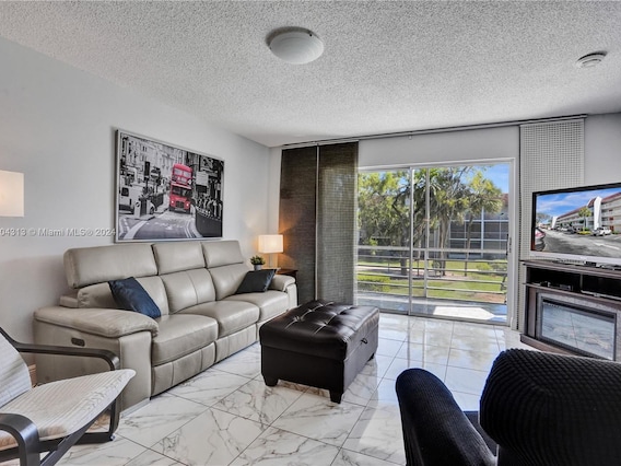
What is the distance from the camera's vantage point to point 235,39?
2.17 meters

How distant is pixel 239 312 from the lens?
9.75 ft

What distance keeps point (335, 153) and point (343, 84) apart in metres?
1.87

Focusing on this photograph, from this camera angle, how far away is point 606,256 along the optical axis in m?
2.64

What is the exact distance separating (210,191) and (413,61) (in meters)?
2.75

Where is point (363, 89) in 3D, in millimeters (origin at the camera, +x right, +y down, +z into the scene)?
(497, -1326, 2867)

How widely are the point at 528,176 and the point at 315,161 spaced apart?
2820 millimetres

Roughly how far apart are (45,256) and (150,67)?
5.59 feet

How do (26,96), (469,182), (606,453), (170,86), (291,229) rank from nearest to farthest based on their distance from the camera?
(606,453)
(26,96)
(170,86)
(469,182)
(291,229)

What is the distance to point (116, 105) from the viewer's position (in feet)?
9.79

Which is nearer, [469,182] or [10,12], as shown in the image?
[10,12]

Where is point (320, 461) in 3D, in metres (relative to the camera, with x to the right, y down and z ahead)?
(0.06, 1.18, 1.61)

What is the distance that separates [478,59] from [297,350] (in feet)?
8.31

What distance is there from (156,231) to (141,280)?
67 centimetres

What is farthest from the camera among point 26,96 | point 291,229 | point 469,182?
point 291,229

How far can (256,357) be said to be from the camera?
3.01 metres

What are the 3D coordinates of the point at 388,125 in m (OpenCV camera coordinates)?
(1.00, -1.36, 3.91)

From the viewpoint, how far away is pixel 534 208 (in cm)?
332

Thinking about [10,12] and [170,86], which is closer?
[10,12]

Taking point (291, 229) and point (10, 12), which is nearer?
point (10, 12)

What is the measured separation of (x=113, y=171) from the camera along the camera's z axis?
2.99 meters

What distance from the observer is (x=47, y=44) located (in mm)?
2328

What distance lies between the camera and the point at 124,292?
8.17 feet
